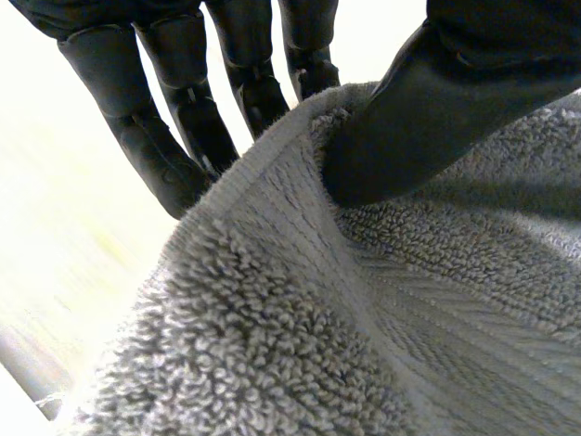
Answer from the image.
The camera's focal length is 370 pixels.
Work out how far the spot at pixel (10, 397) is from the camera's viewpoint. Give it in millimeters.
517
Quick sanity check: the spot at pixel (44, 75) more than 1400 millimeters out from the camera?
no
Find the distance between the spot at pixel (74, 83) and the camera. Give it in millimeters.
592
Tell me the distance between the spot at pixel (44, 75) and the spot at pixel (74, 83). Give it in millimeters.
50
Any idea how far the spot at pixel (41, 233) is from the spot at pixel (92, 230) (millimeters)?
77
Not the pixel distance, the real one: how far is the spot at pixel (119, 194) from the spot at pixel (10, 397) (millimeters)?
328
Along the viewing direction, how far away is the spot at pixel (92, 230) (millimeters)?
565
